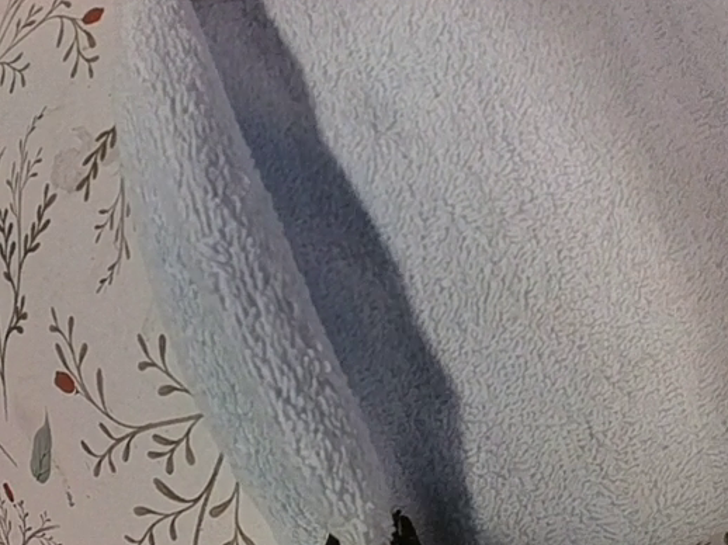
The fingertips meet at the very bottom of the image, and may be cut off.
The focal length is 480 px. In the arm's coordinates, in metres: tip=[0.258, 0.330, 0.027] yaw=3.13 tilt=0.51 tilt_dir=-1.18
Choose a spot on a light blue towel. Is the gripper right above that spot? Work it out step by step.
Light blue towel: at (520, 327)
Going straight down, the gripper lands at: (385, 512)
Gap right in the picture ≈ 0.030 m
Gap up in the picture ≈ 0.043 m
Picture right, in the arm's axes = (cos(yaw), sin(yaw)) = (cos(3.13), sin(3.13)) = (-1.000, 0.012)
Picture up, in the arm's axes = (-sin(yaw), cos(yaw)) = (-0.012, -1.000)
Move = gap right × picture right + gap up × picture up = 0.030 × (-1.000, 0.012) + 0.043 × (-0.012, -1.000) = (-0.031, -0.043) m
Target = tip + move = (0.258, 0.330) + (-0.031, -0.043) = (0.227, 0.287) m
Distance to move = √((-0.031)² + (-0.043)²) = 0.053 m
Lined up (within 0.02 m)? 0.053 ≥ 0.02, so no
